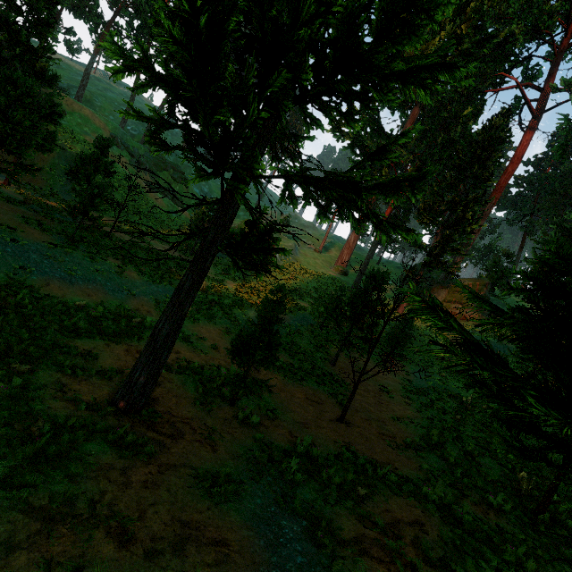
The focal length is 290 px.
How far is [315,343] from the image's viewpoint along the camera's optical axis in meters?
18.6

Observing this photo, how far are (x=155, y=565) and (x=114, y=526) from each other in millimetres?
796

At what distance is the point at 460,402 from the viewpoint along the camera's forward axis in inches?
624

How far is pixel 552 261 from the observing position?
186cm

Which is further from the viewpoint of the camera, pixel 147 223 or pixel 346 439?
pixel 147 223

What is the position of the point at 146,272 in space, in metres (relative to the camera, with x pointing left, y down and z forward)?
(8.50, -0.84, 17.38)

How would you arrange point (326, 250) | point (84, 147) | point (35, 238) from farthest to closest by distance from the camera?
1. point (326, 250)
2. point (84, 147)
3. point (35, 238)

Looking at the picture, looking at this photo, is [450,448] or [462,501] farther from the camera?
[450,448]

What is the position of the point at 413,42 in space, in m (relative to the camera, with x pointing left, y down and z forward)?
(-2.32, -4.44, 5.21)

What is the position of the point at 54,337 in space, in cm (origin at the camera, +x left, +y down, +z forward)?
(718, 160, 888)

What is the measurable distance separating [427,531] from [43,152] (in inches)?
1197

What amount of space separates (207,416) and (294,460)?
2.91 m

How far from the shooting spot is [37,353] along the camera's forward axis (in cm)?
738

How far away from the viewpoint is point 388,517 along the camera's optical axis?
6.34m

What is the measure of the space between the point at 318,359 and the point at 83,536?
540 inches

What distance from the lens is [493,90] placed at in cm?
3544

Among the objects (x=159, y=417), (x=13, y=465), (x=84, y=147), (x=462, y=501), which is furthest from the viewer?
(x=84, y=147)

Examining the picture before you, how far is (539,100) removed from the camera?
3397 cm

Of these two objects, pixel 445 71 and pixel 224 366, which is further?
pixel 224 366

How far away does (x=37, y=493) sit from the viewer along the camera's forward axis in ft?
12.9

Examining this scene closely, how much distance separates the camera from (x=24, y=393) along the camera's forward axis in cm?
584

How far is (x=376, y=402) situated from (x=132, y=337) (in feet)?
37.3

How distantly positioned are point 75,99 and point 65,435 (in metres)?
53.6
